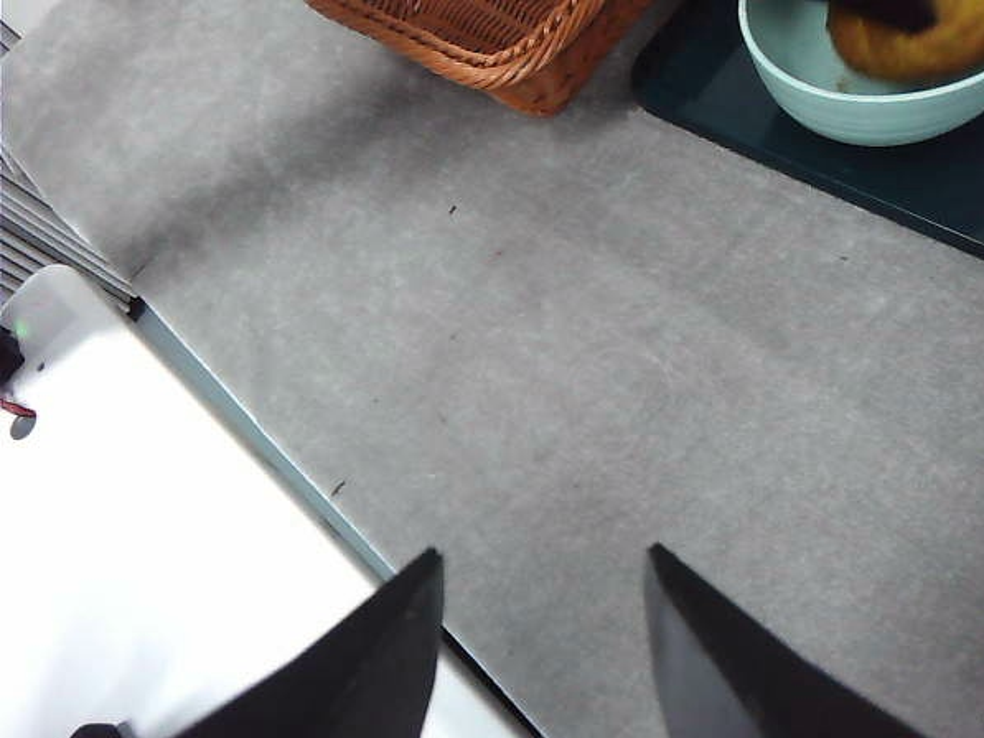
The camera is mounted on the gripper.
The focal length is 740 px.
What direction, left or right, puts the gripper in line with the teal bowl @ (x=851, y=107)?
Going by the photo, right.

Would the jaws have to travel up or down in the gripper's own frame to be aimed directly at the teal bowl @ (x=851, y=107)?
The gripper should go up.

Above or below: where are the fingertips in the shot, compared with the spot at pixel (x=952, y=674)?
The fingertips appear above the spot at pixel (x=952, y=674) in the shot.

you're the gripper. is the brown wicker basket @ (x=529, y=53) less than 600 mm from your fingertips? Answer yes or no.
yes

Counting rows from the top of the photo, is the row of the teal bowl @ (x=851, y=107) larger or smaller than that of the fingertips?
The row number is smaller for the teal bowl @ (x=851, y=107).

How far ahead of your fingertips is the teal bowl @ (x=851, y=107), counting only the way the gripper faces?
Close to 0.195 m.

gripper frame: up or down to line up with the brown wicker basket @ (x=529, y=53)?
Go up.

